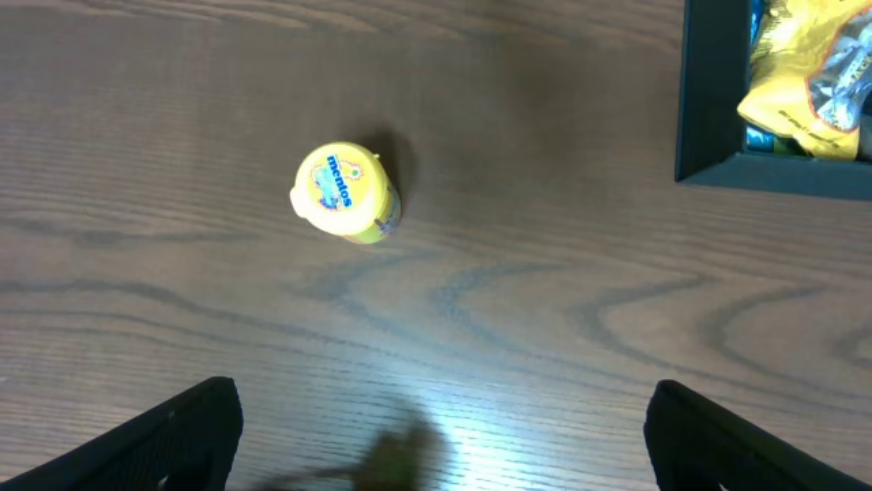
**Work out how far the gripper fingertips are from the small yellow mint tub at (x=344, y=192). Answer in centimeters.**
18.7 cm

